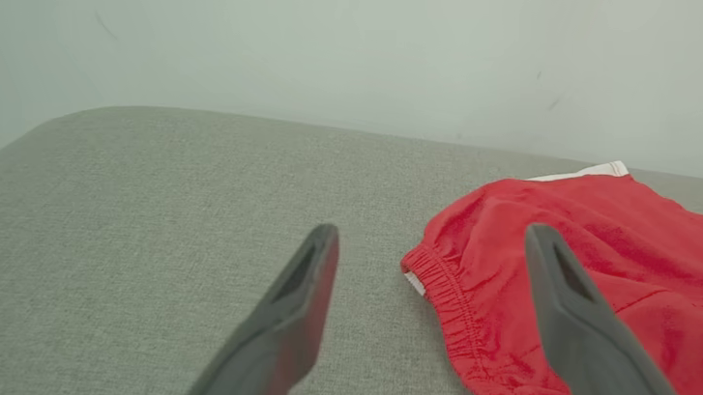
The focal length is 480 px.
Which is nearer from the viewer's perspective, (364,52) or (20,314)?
(20,314)

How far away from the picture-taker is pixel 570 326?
73 mm

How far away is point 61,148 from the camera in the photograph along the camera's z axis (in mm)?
403

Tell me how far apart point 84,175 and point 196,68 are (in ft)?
0.905

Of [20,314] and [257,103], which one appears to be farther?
[257,103]

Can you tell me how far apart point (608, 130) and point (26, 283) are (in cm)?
62.1

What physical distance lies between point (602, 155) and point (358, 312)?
0.503 m

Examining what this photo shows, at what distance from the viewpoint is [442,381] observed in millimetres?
229

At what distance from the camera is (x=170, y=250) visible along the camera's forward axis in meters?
0.300

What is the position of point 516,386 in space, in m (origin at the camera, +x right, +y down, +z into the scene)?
(0.077, 0.089, 0.210)

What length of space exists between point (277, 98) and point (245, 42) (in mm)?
76

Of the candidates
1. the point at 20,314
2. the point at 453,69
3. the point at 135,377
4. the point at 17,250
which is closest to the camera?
the point at 135,377

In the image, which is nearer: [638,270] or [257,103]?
[638,270]

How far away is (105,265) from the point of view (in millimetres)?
290

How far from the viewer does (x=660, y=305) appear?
0.235 metres

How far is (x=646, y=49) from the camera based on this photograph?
0.523m

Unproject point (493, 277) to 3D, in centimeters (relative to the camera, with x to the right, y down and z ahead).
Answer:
(7.4, 4.3, 23.9)

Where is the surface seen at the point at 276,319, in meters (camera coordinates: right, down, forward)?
(-0.013, 0.021, 0.083)

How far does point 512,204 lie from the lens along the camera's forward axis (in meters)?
0.291

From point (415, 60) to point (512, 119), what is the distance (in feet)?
0.494

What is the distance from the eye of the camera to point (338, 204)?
1.111ft

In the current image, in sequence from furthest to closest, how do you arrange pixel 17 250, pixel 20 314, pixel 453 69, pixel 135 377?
pixel 453 69 → pixel 17 250 → pixel 20 314 → pixel 135 377

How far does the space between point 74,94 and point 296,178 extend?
16.91 inches
